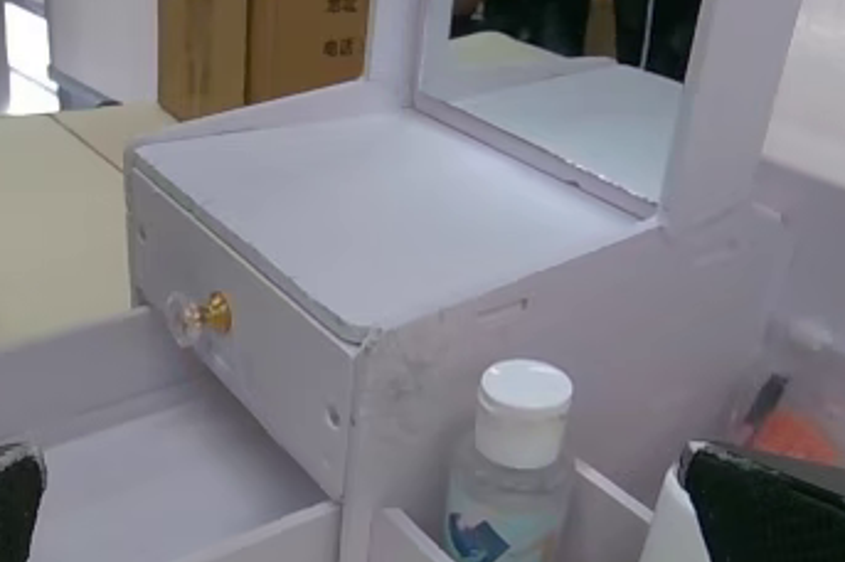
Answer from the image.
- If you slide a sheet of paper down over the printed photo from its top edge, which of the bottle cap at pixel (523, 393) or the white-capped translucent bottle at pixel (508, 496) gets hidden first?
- the bottle cap
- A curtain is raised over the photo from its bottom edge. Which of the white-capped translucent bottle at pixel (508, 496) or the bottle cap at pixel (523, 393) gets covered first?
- the white-capped translucent bottle
